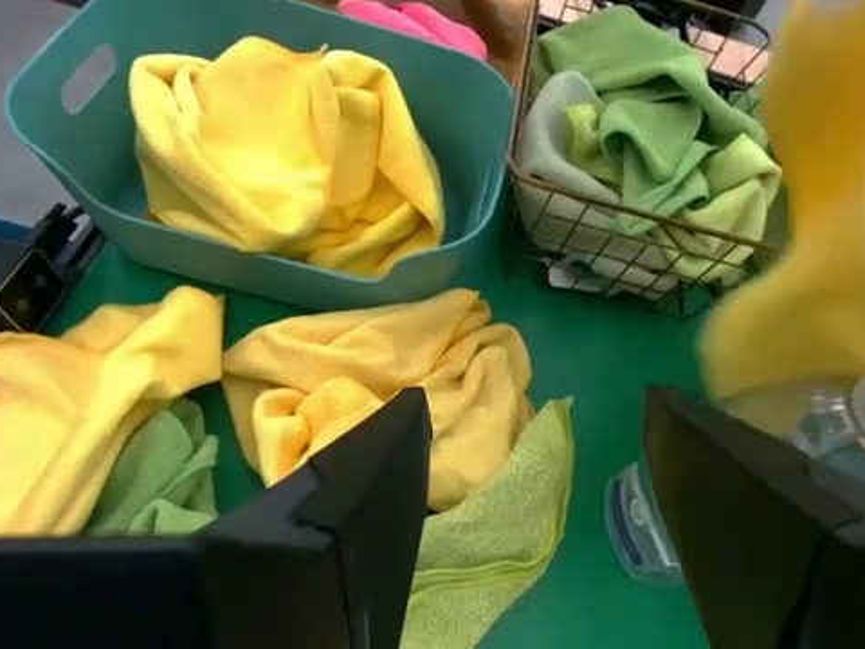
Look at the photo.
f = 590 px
How far does the TCP still need to travel forward to reach the level of the green towel at pixel [489, 541]? Tell me briefly.

Approximately 164 mm.

How far apart are the fingertips and the yellow towel at pixel [289, 164]? Tell me briefly.

approx 305 mm

Across and up/down, how far is the teal basket at pixel [456, 92] from where the TCP is pointing? Tell me briefly.

Shift 25 mm left and 62 mm up.

Along the tool's pointing axis, how far past the tip is the teal basket at pixel [456, 92]? Tell me briefly.

The teal basket at pixel [456, 92] is 374 mm ahead.

How far does the green towel at pixel [489, 541] sit to either side of the jaws? Tell me briefly.

I'd say 3 mm left.

